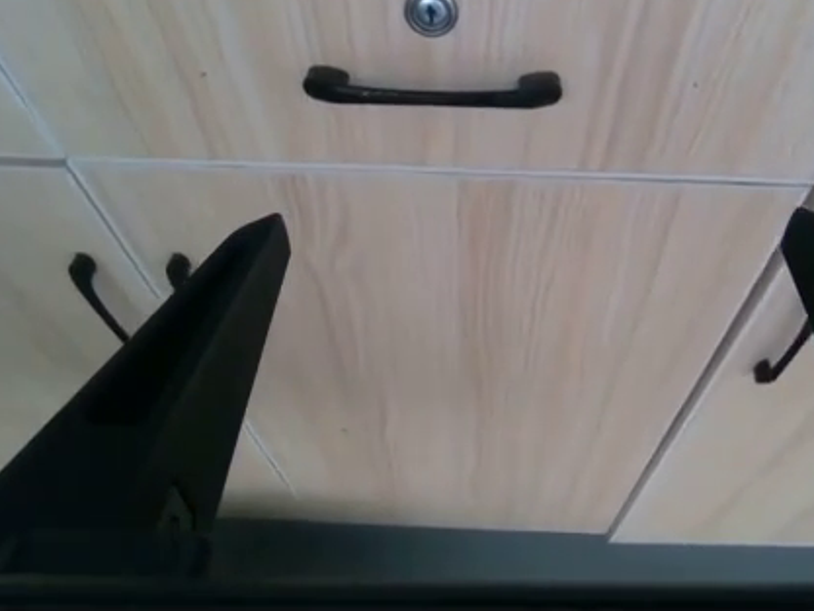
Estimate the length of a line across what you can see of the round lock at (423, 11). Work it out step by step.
Physical size ≈ 2.0 cm
Opposite edges: (405, 11), (455, 11)
Size in pixels = 455 − 405 = 50 px
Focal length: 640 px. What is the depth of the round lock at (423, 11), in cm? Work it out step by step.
Distance = focal length × physical size ÷ size in pixels = 640 × 2.0 ÷ 50 = 25.6 cm
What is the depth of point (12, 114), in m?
0.292
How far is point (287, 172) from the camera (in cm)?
32.8
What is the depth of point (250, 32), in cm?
25.5
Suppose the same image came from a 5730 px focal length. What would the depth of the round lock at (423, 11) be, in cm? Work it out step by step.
Distance = focal length × physical size ÷ size in pixels = 5730 × 2.0 ÷ 50 = 229.2 cm
